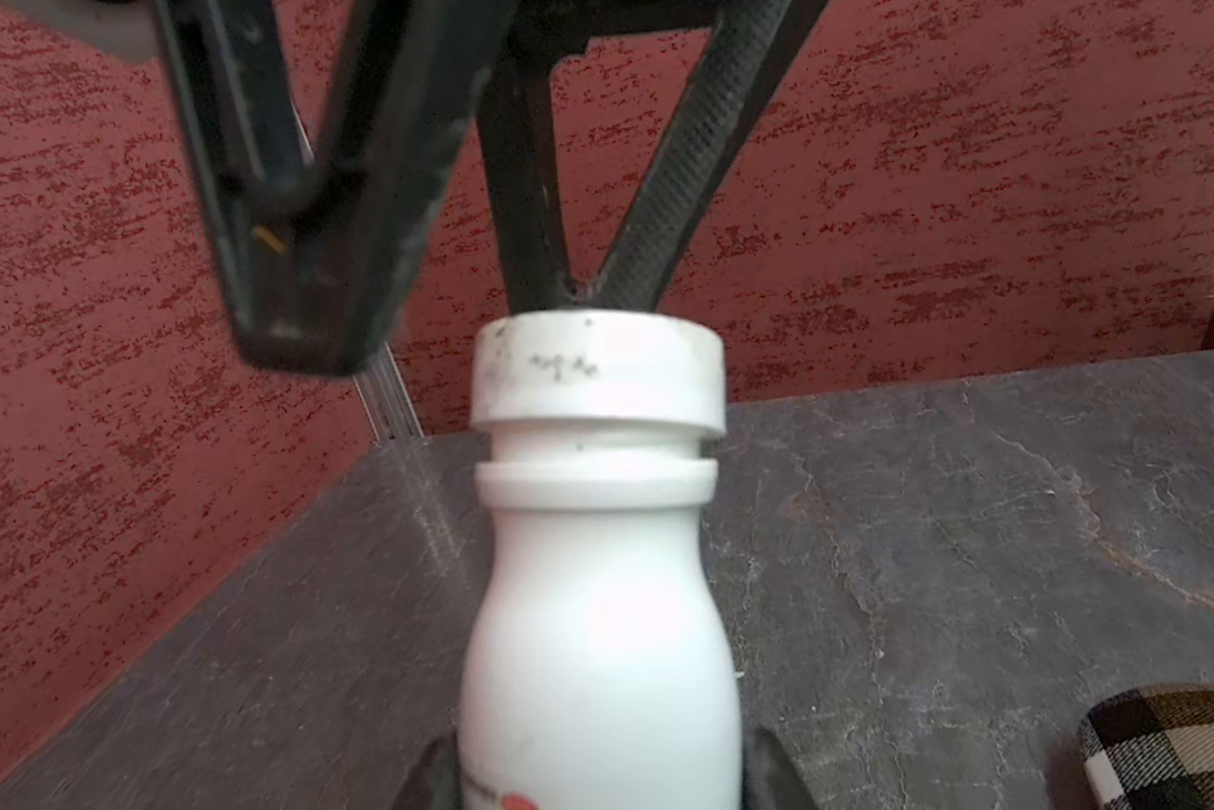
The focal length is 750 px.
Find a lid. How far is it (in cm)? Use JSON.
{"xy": [566, 361], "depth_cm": 8.1}
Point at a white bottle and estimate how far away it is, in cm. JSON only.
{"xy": [596, 694], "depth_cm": 7.6}
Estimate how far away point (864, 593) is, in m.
0.374
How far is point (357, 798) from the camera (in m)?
0.355
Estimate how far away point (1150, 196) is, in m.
0.511
